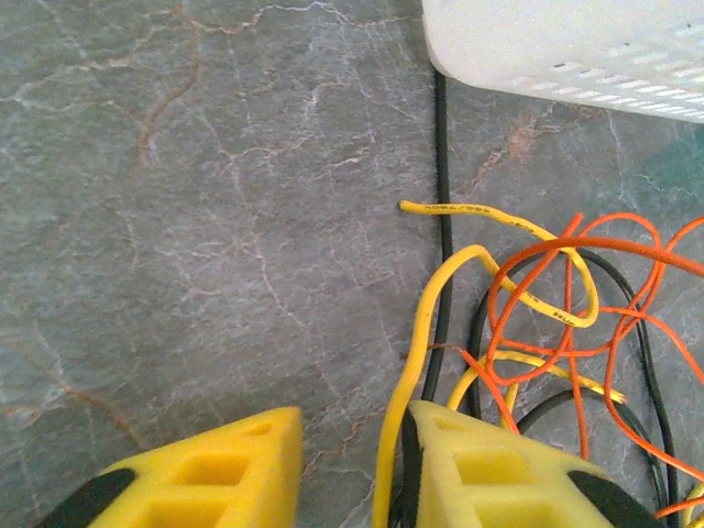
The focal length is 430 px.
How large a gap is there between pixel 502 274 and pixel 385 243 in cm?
3.8

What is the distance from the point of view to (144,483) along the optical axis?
0.061 metres

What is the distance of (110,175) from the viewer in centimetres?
9.3

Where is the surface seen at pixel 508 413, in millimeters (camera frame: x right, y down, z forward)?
(46, 42, 122)

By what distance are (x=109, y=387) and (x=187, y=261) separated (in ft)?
0.100

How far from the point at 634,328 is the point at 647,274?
0.026 m

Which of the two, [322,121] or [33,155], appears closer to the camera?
[33,155]

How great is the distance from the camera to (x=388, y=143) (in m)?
0.128

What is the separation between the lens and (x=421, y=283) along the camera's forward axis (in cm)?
12.8

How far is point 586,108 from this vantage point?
0.584ft

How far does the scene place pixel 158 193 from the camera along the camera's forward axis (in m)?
0.097

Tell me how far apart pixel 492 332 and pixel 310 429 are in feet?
0.196

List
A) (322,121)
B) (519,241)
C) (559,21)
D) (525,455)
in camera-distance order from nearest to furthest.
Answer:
1. (525,455)
2. (559,21)
3. (322,121)
4. (519,241)

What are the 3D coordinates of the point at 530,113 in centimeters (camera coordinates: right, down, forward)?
(6.9, -5.6, 16.0)

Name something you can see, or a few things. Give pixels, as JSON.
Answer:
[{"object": "yellow cable", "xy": [414, 363]}]

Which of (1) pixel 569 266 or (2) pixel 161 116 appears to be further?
(1) pixel 569 266

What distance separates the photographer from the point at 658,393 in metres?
0.171

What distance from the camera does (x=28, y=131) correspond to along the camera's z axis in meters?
0.087
